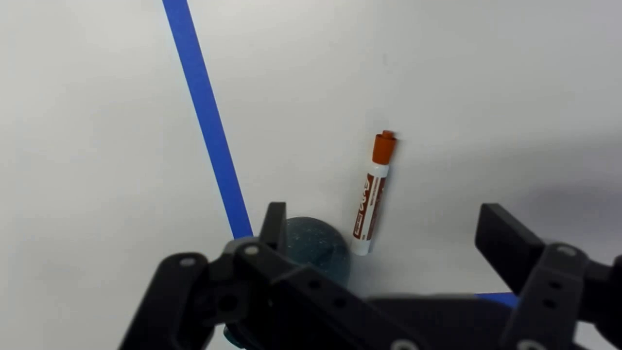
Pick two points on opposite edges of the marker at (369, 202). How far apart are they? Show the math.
True span ~ 12.4 cm
Edge pixels: (357, 254), (388, 130)
Span in pixels = sqrt((388 - 357)**2 + (254 - 130)**2) = 128 px
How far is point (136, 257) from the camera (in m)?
0.434
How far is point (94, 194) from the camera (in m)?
0.416
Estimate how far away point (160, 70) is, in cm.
34.9
